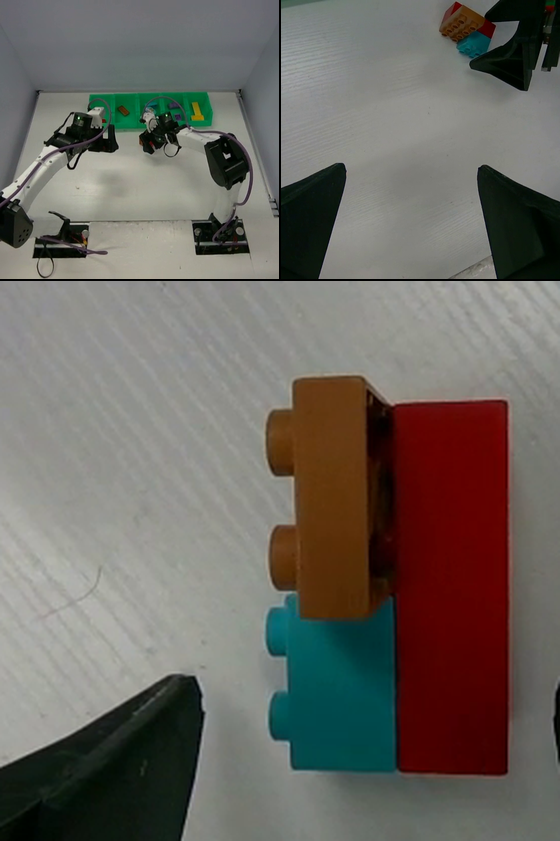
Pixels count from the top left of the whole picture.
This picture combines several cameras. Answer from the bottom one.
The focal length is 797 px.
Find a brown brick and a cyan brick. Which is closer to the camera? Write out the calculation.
Brown brick: pixel (335, 515), depth ≈ 10.4 cm
Cyan brick: pixel (337, 694), depth ≈ 13.8 cm
Comparison: 10.4 < 13.8
Answer: brown brick
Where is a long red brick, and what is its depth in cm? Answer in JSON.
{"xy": [456, 588], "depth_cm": 13.3}
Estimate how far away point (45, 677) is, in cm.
17.8
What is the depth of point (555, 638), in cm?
16.4
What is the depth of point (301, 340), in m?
0.163
